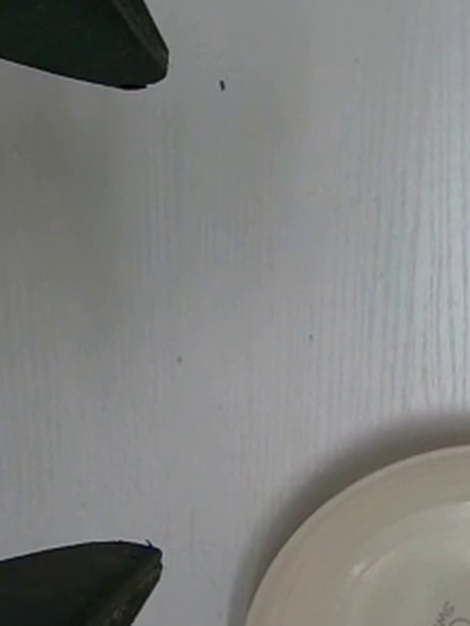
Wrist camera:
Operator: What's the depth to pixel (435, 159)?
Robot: 31.9 centimetres
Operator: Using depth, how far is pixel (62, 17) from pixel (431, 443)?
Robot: 25.3 centimetres
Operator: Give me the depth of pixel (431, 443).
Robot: 33.2 centimetres
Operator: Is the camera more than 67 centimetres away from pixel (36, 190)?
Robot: no
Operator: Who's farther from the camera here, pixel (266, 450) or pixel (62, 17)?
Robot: pixel (266, 450)
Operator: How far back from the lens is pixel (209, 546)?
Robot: 34.6 centimetres
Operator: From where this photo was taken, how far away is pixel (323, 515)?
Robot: 32.3 centimetres
